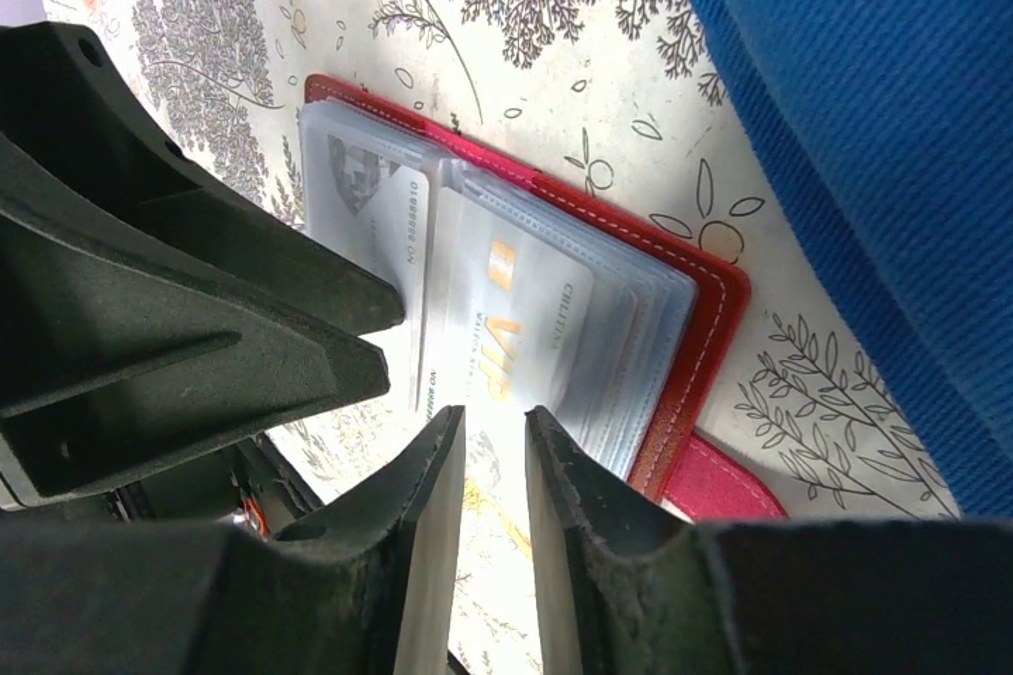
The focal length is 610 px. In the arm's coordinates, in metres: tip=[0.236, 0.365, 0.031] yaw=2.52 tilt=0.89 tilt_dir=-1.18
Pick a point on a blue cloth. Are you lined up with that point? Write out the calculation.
Blue cloth: at (910, 101)
Where the gripper would land if lowered vertically: (537, 396)
Offset right in the image ≈ 0.073 m
Offset up in the image ≈ 0.075 m
Image right, in the arm's axes = (cos(yaw), sin(yaw)) = (cos(2.52), sin(2.52)) = (-0.813, 0.582)
Image up, in the arm's axes = (-sin(yaw), cos(yaw)) = (-0.582, -0.813)
Move = offset right × image right + offset up × image up = 0.073 × (-0.813, 0.582) + 0.075 × (-0.582, -0.813) = (-0.103, -0.018) m
Goal = tip + move = (0.236, 0.365) + (-0.103, -0.018) = (0.133, 0.347) m
Distance to move = √((-0.103)² + (-0.018)²) = 0.105 m
Lined up (within 0.02 m)? 0.105 ≥ 0.02, so no
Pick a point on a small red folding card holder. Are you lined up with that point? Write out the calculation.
Small red folding card holder: at (725, 291)
Where the gripper would land if lowered vertically: (537, 396)
Offset right in the image ≈ 0.043 m
Offset up in the image ≈ 0.038 m
Image right, in the arm's axes = (cos(yaw), sin(yaw)) = (cos(2.52), sin(2.52)) = (-0.813, 0.582)
Image up, in the arm's axes = (-sin(yaw), cos(yaw)) = (-0.582, -0.813)
Move = offset right × image right + offset up × image up = 0.043 × (-0.813, 0.582) + 0.038 × (-0.582, -0.813) = (-0.057, -0.006) m
Goal = tip + move = (0.236, 0.365) + (-0.057, -0.006) = (0.179, 0.359) m
Distance to move = √((-0.057)² + (-0.006)²) = 0.057 m
Lined up (within 0.02 m)? 0.057 ≥ 0.02, so no
